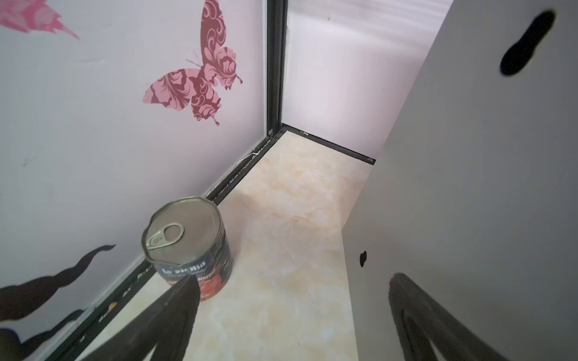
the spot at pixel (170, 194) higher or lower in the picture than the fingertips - higher
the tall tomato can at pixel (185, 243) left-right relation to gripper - left
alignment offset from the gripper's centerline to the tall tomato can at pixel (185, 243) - left 10.3 cm; down 6.0 cm
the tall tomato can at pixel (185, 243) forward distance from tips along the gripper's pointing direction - 8.6 cm
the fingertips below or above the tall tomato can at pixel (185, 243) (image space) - below
